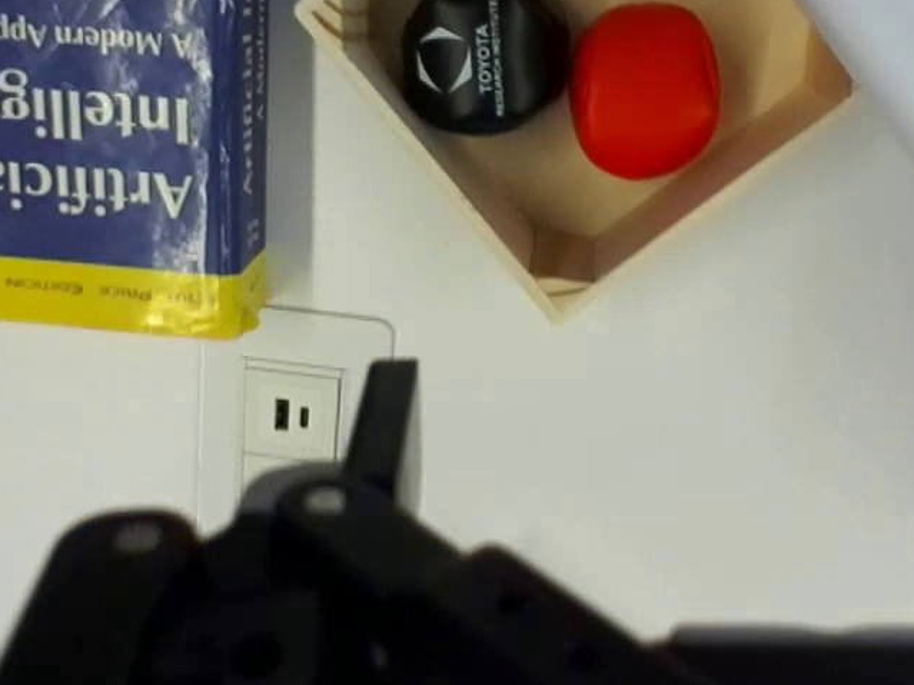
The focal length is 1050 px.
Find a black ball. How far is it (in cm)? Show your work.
Pixel: (482, 55)
Endpoints: (402, 55), (568, 55)
Span in the image = 568 − 402 = 166 px
Real span ≈ 5.1 cm
Distance = focal length × real span / span in the image = 1050 × 5.1 / 166 = 32.3 cm
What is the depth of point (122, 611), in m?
0.096
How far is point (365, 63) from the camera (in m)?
0.327
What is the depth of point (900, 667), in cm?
9.2
